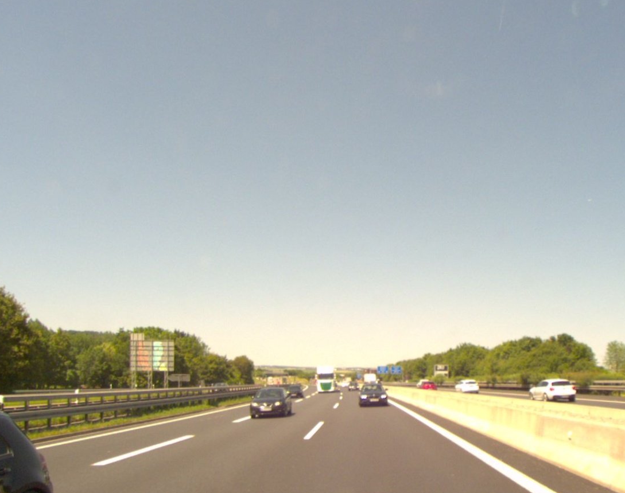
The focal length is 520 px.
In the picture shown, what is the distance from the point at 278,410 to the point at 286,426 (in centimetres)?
424

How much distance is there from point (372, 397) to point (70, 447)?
69.8 ft

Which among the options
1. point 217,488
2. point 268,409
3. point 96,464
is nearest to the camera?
point 217,488

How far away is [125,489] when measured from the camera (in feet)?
27.3

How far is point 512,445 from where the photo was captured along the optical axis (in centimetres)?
1038

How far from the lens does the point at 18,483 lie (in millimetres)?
4479

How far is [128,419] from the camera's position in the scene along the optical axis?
23746mm

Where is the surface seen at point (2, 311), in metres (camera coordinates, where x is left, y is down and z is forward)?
(28.82, 6.57, 52.30)

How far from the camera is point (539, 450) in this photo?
893 cm

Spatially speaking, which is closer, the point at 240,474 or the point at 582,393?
the point at 240,474

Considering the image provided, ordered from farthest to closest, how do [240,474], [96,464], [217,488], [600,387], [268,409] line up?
[600,387], [268,409], [96,464], [240,474], [217,488]

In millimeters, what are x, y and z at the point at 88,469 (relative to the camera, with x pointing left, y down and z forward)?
(4784, 4723, 10839)

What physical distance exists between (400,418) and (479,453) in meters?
10.9

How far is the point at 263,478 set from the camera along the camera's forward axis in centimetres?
863

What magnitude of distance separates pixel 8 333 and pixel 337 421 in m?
46.0

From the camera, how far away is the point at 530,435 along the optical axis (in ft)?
31.7

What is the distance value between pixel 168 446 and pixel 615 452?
1178 centimetres

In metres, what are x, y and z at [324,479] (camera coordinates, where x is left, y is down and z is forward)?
(-0.19, 3.86, 8.14)

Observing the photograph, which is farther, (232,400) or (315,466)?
(232,400)

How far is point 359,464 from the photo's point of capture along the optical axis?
9709 mm

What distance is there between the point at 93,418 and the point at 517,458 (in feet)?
64.4

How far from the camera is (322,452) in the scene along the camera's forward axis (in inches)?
460

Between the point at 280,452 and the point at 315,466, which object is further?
the point at 280,452
